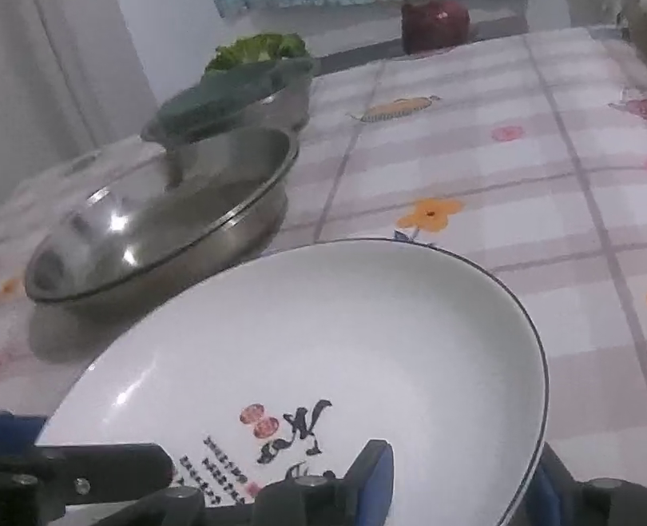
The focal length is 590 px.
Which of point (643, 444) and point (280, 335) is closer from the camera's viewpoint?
point (643, 444)

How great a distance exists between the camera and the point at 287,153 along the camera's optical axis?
0.358 m

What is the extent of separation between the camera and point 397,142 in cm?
40.4

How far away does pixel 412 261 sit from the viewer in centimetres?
20.0

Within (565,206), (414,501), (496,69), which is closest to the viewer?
(414,501)

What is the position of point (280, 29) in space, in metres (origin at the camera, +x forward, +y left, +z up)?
(2.223, 0.198, 0.910)

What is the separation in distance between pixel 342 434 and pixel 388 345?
0.034 metres

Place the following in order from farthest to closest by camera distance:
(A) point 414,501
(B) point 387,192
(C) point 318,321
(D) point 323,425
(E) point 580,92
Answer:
(E) point 580,92 > (B) point 387,192 > (C) point 318,321 > (D) point 323,425 > (A) point 414,501

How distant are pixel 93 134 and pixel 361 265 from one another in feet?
6.411

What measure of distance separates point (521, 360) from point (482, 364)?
0.016 metres

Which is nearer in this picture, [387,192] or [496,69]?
[387,192]

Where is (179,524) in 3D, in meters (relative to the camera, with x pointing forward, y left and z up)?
(0.083, 0.023, -0.038)

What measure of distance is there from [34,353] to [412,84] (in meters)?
0.378

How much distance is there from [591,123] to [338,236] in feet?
0.570

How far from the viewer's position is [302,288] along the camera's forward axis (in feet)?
0.731

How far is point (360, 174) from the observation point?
37.8 centimetres

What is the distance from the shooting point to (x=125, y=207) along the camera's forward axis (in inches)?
16.83

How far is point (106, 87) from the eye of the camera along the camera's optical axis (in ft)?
6.122

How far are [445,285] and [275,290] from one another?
0.070 m

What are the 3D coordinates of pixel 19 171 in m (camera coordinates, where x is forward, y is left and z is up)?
(1.635, 0.934, 0.287)

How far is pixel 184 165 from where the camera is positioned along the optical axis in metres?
0.427

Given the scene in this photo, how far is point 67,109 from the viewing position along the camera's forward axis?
5.973 feet

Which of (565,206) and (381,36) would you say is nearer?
(565,206)
